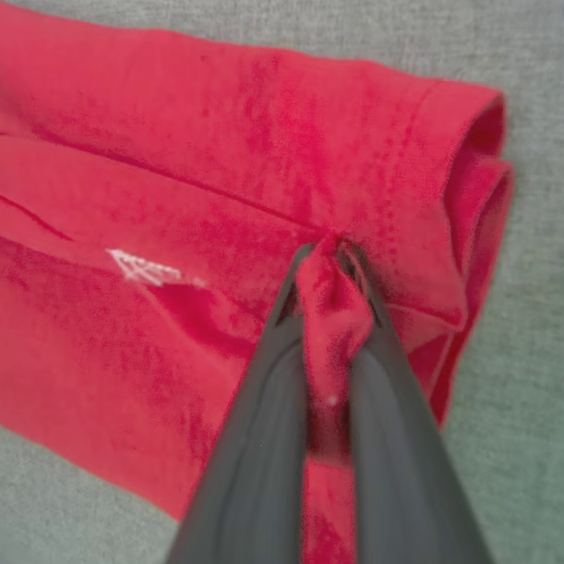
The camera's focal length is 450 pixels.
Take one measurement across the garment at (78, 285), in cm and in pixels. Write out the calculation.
Actual size ≈ 13.2 cm
Opposite edges: (44, 446), (135, 29)
Size in pixels = √((135 − 44)² + (446 − 29)²) = 427 px
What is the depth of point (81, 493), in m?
0.15
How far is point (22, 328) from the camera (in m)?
0.14
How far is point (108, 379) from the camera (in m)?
0.13
